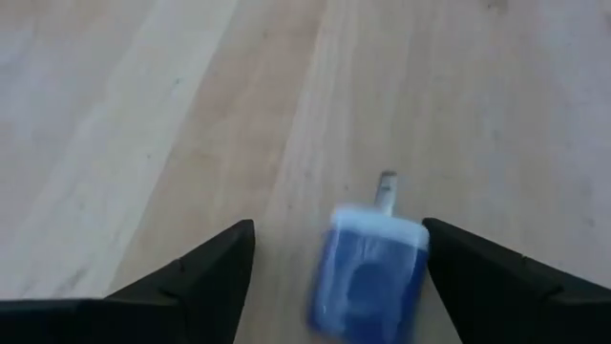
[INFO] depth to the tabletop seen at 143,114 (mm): 137
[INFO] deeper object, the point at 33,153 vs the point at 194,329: point at 33,153
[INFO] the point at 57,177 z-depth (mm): 126
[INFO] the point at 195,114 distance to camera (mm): 136
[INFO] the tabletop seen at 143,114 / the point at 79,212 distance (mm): 48
